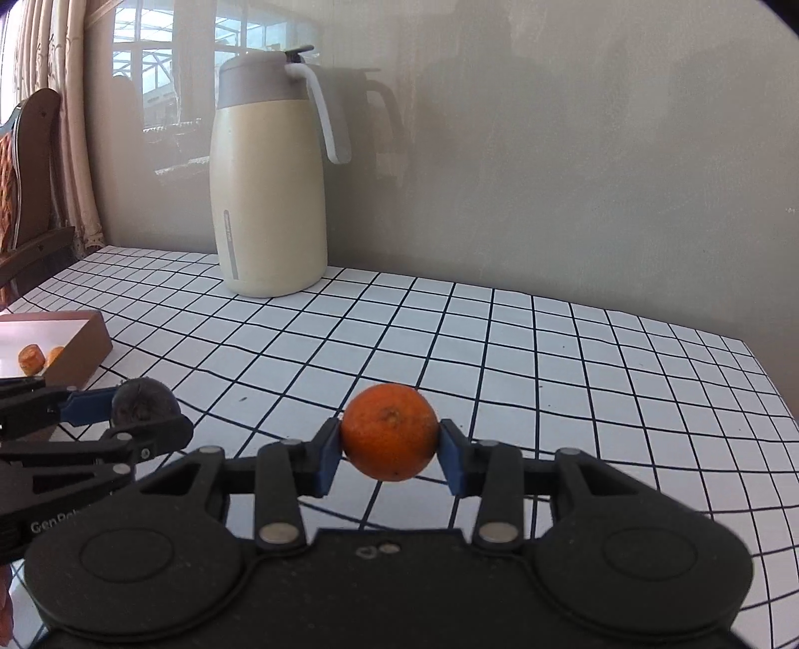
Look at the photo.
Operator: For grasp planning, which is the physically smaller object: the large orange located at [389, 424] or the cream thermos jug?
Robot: The large orange.
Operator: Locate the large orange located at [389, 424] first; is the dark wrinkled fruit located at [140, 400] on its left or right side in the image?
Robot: Left.
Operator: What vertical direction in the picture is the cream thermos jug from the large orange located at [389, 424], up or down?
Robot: Up.
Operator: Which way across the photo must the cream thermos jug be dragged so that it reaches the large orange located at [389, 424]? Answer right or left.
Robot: Right.
